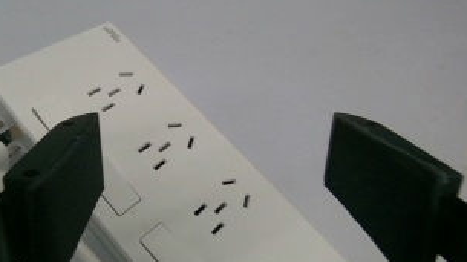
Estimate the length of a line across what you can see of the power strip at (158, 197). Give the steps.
True size ≈ 8.5 cm
Edges: (108, 247), (221, 137)
Apparent size = √((221 - 108)² + (247 - 137)²) = 158 px
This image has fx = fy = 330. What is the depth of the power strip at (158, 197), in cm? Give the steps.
Depth = focal length · true size / apparent size = 330 · 8.5 / 158 = 17.8 cm
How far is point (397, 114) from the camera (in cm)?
28.5
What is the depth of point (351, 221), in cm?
21.9
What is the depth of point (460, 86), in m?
0.334
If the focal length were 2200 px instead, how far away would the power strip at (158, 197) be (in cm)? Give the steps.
Depth = focal length · true size / apparent size = 2200 · 8.5 / 158 = 118.4 cm
